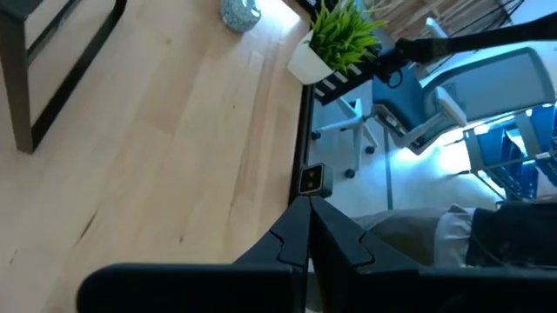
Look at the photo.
Operator: Give the straight-line distance between the thin black bar at <16, 56> and the tool tip. Use centimeters.
Robot: 15.7 cm
Operator: Where is the plant at <343, 39> left-right relative to the gripper fingers, and how far, in centimeters?
Robot: right: 8.7 cm
Operator: Ignoring left-right and up-down, how far ahead of the fingers along the tool axis is the plant at <343, 39>, in centimeters?
Robot: 38.5 cm
Operator: up/down in my cam frame to face the plant at <343, 39>
Robot: up
